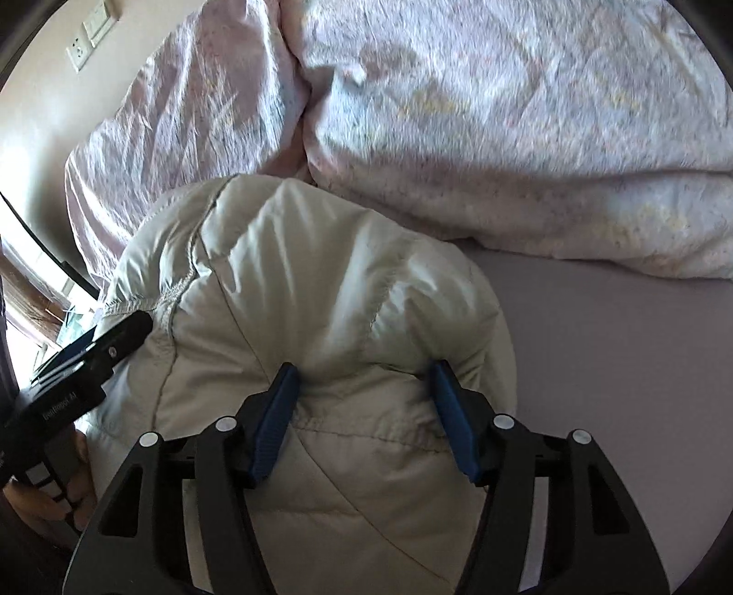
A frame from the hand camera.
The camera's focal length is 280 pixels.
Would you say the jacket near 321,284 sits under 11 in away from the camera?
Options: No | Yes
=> Yes
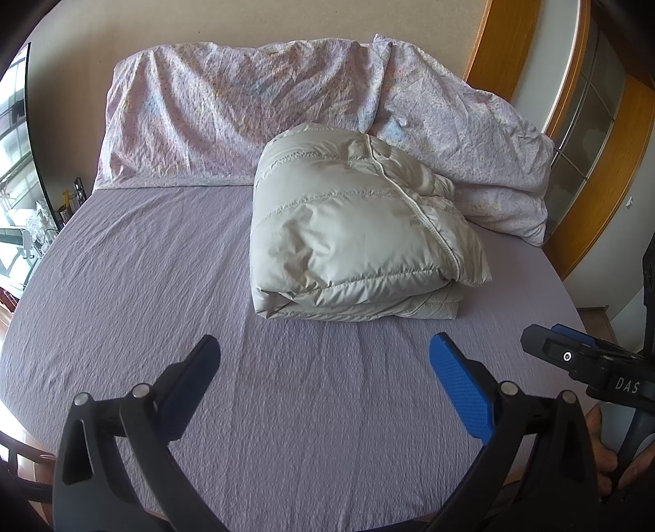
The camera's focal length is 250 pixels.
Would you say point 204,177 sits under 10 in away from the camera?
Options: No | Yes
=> No
